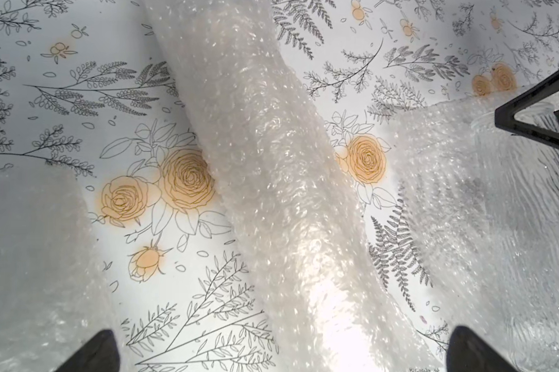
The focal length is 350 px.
how far do the fingers have to go forward to get to the bubble wrap at column 347, row 340 Answer: 5.9 centimetres
Whether the bubble wrap at column 347, row 340 is to the gripper's right. Answer: yes
